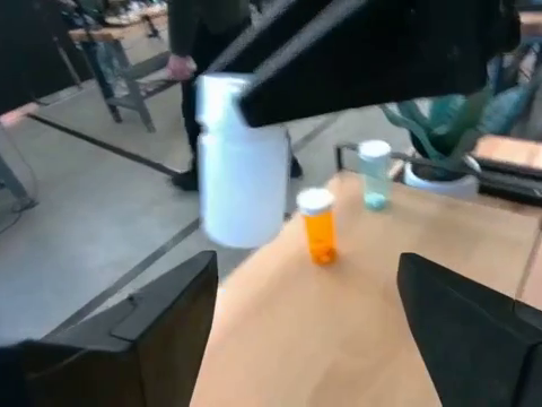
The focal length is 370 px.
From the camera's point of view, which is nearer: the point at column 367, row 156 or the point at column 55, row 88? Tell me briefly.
I'd say the point at column 367, row 156.

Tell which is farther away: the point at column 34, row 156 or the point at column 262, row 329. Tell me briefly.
My answer is the point at column 34, row 156.

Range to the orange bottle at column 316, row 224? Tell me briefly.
It's about 289 mm away.

